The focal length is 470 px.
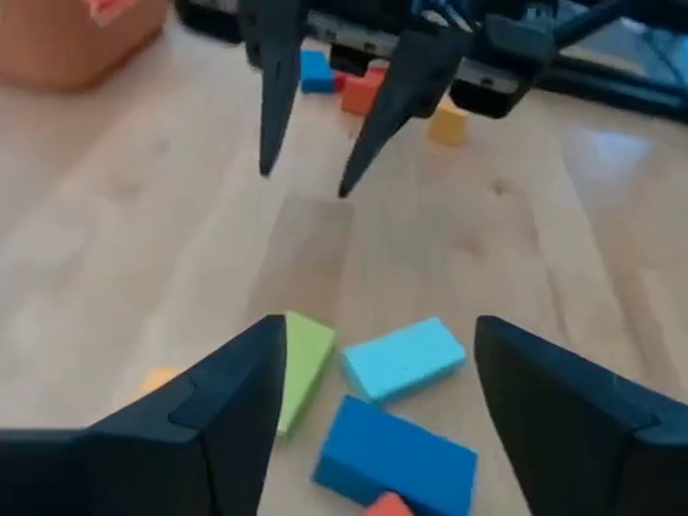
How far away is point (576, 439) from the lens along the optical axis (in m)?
0.07

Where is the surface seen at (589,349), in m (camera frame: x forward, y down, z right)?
(0.280, 0.055, 0.148)

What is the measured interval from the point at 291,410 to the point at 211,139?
232 mm

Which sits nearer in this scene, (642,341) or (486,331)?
(486,331)

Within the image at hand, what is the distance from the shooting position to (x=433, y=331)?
0.815 ft

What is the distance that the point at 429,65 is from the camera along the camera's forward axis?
20.6cm

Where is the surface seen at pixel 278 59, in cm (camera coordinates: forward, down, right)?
(20.9, -8.9, -2.9)

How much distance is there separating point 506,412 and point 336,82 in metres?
0.40

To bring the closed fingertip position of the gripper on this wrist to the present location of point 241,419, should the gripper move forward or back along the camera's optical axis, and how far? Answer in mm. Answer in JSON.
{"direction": "back", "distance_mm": 35}

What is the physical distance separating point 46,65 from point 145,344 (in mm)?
245

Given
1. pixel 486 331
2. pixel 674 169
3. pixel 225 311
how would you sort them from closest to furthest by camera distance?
pixel 486 331 → pixel 225 311 → pixel 674 169

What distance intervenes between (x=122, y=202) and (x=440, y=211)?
0.717ft

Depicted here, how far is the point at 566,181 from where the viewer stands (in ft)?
1.34

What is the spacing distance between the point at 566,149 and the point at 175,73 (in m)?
0.37

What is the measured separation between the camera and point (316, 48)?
0.49 m

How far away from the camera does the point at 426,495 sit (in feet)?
0.57

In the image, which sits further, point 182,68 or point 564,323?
point 182,68

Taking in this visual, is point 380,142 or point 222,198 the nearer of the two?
point 380,142

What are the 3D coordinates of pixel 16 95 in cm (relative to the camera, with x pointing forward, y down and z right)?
(34.9, -12.5, -25.1)

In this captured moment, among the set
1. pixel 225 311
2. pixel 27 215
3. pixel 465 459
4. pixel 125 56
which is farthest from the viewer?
pixel 125 56

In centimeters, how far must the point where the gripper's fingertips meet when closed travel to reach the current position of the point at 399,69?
14.4

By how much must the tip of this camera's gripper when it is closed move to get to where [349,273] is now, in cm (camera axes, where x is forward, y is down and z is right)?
(17.7, -1.1, -0.5)

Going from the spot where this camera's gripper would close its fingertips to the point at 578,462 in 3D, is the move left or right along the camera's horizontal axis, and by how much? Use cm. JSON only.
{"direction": "right", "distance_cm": 2.7}

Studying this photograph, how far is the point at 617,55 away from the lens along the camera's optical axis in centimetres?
61.7

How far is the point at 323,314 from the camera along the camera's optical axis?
0.26m

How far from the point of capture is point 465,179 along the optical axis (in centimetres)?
38.1

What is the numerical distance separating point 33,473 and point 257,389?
0.05 meters
